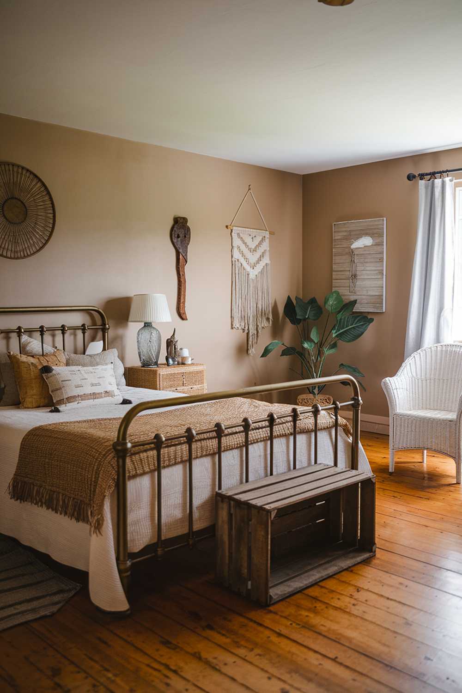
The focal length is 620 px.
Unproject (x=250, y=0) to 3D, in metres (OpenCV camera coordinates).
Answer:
(0.08, -1.48, 2.64)

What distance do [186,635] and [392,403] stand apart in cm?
277

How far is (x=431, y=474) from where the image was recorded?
4.60m

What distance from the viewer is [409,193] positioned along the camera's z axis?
18.6ft

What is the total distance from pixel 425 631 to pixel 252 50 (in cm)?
282

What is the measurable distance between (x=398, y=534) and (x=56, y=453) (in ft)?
6.21

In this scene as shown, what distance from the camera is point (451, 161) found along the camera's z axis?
5352 mm

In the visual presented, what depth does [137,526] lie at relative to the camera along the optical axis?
101 inches

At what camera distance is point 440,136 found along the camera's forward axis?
4.98 m

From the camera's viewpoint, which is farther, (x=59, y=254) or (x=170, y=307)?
(x=170, y=307)

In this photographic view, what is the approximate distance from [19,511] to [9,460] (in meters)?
0.28

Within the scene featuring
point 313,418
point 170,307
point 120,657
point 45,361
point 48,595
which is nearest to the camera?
point 120,657

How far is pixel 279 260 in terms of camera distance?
20.9 feet

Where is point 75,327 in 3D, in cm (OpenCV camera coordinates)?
(-117, -14, 462)

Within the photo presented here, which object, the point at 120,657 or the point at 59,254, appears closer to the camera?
the point at 120,657

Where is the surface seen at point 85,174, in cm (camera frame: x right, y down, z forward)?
(-111, -131, 471)

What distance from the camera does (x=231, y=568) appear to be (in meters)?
2.69

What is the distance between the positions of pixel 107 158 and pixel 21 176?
2.56 ft

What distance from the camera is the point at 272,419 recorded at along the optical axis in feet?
10.1

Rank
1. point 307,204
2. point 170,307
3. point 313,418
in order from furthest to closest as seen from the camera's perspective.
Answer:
point 307,204 → point 170,307 → point 313,418

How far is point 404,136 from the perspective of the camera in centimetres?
495

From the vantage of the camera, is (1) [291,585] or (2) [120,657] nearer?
(2) [120,657]

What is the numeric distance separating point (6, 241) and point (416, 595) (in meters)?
3.33
